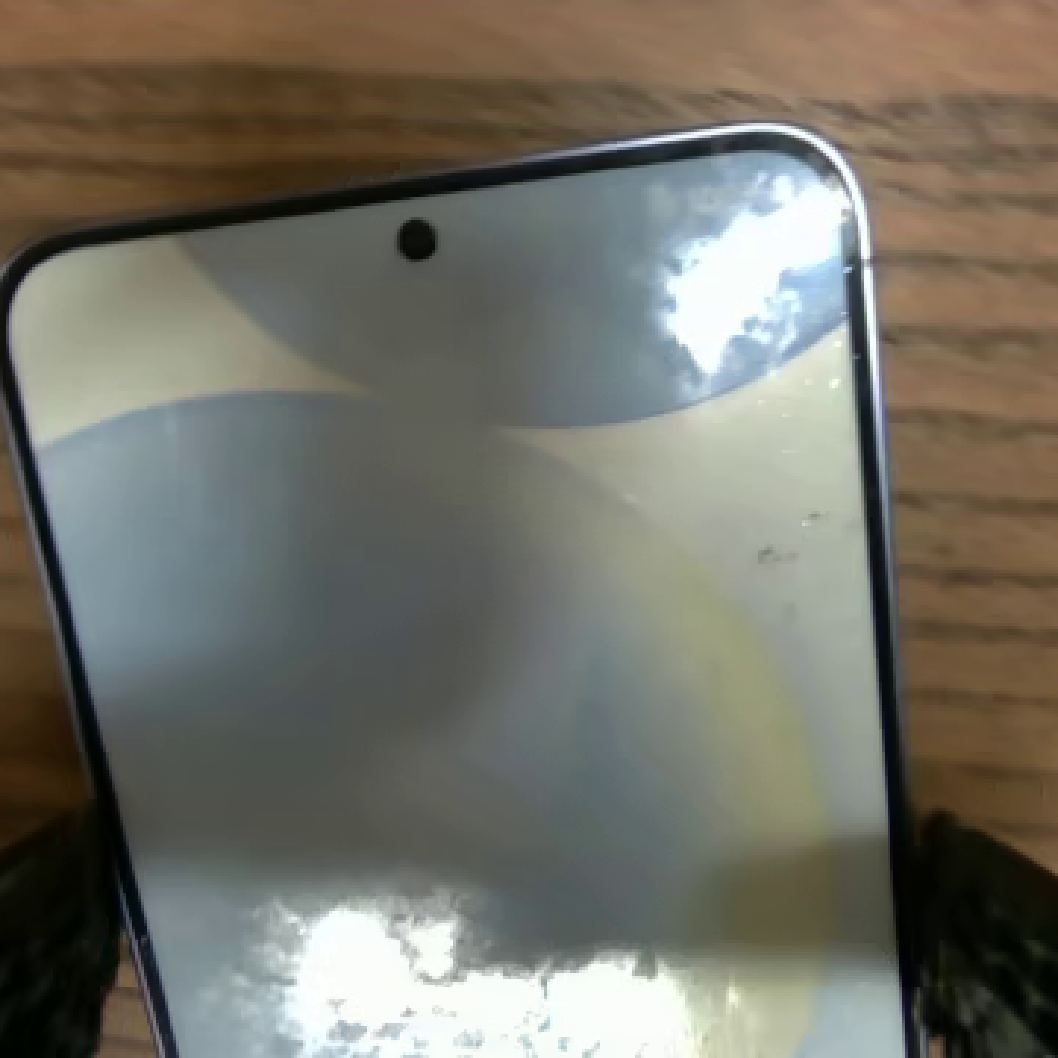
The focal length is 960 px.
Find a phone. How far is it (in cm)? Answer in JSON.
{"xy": [448, 421], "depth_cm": 8.9}
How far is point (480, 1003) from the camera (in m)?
0.098
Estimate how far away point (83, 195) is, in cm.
8.6
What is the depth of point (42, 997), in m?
0.082
